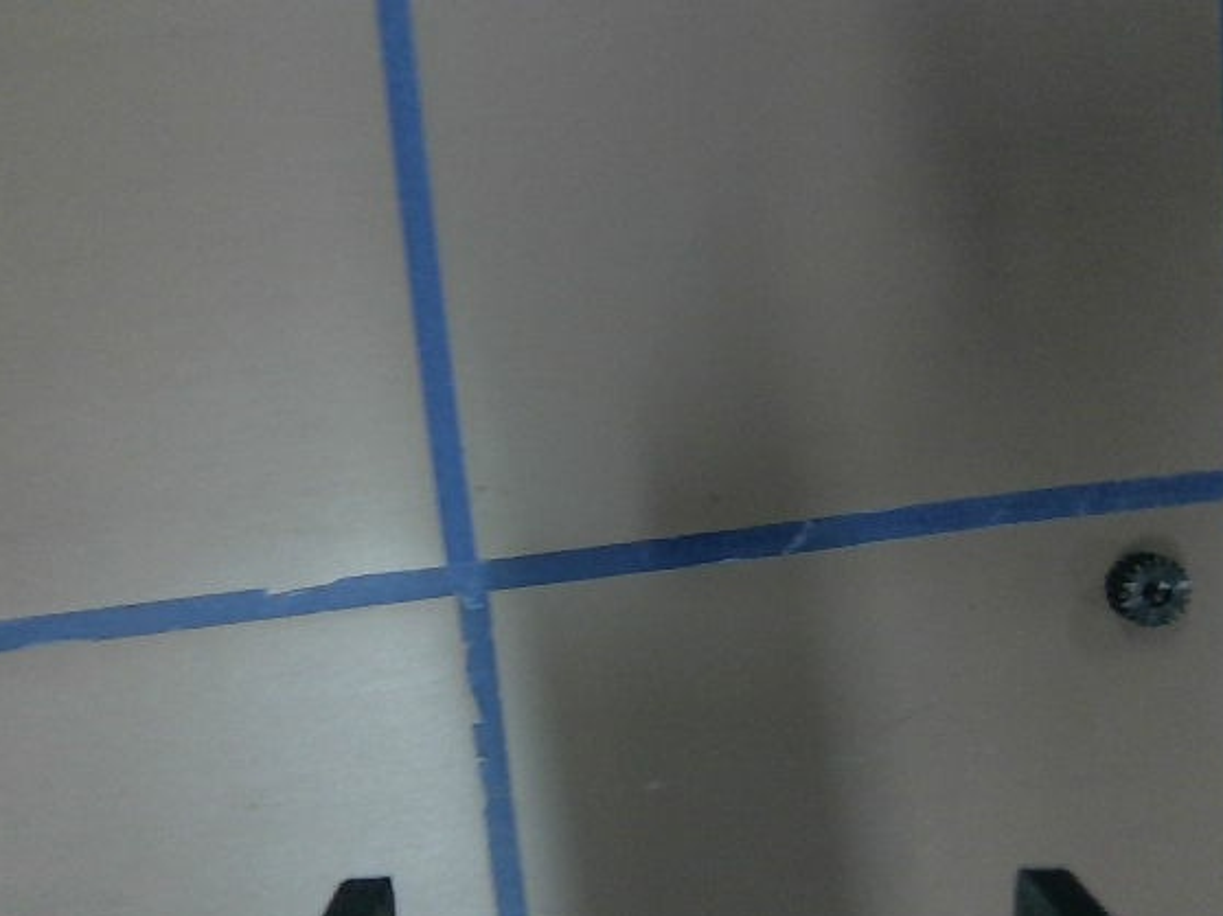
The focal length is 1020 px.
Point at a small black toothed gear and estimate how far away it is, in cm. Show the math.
Location: (1147, 586)
Opposite edges: (1107, 575), (1186, 601)
Size in the image = sqrt((1186 - 1107)^2 + (601 - 575)^2) = 83 px
Real size ≈ 2.6 cm
Distance from the camera = focal length * real size / size in the image = 1020 * 2.6 / 83 = 32.0 cm
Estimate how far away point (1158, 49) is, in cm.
29.6
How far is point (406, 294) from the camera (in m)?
0.31
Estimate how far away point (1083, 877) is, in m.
0.33
